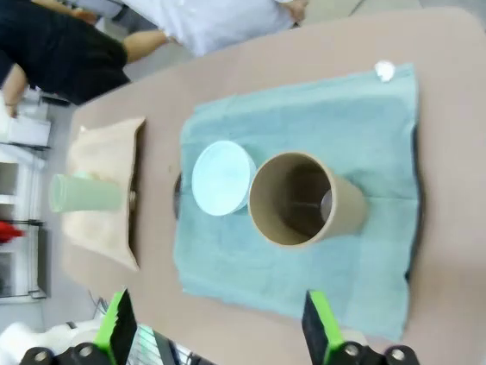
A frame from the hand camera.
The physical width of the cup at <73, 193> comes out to 0.076 m.
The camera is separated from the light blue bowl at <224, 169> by 0.465 m.
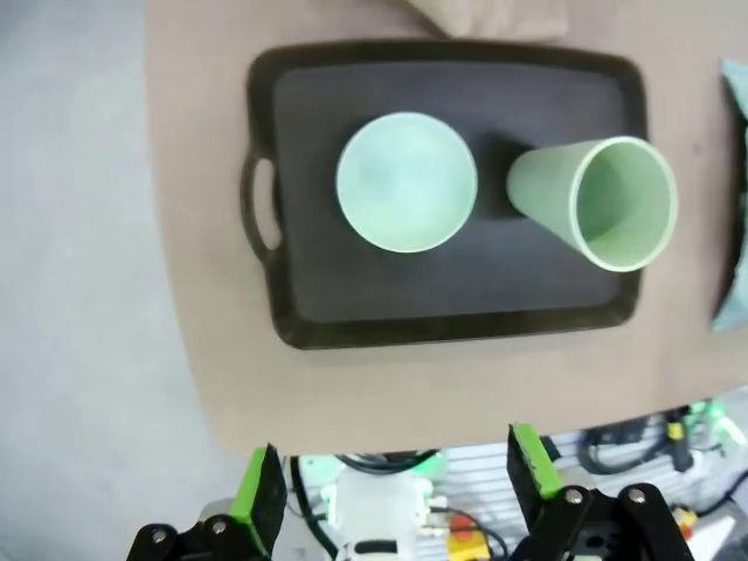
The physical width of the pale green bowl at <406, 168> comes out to 0.127 m.
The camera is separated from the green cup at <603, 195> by 0.320 m.
